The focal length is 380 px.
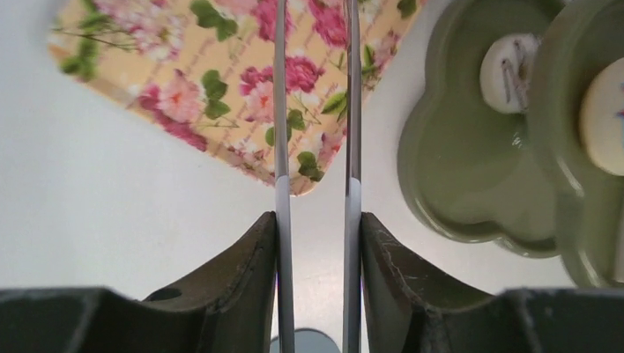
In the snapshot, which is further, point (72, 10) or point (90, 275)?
point (90, 275)

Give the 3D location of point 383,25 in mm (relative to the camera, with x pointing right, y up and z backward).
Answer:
(61, 128, -316)

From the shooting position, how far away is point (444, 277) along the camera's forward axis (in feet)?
0.275

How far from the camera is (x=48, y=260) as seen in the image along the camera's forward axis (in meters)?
0.289

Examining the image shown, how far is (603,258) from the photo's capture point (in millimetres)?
230

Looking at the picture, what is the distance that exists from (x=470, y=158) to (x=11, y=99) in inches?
14.67

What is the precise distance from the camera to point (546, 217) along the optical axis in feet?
1.276

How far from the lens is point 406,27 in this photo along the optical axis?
31.0 cm

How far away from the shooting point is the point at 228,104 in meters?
0.297

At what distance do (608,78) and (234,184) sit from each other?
0.261 metres

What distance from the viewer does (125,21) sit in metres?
0.272

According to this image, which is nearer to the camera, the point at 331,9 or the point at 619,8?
the point at 619,8

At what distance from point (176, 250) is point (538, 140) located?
27.2 cm

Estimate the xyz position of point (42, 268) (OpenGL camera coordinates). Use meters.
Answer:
(-0.202, -0.069, -0.289)

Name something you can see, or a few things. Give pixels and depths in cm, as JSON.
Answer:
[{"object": "floral tray", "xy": [168, 60], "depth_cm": 28.3}]

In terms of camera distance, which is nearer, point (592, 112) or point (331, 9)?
point (592, 112)

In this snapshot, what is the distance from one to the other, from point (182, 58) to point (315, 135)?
0.118 metres

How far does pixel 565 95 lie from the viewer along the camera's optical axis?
208mm
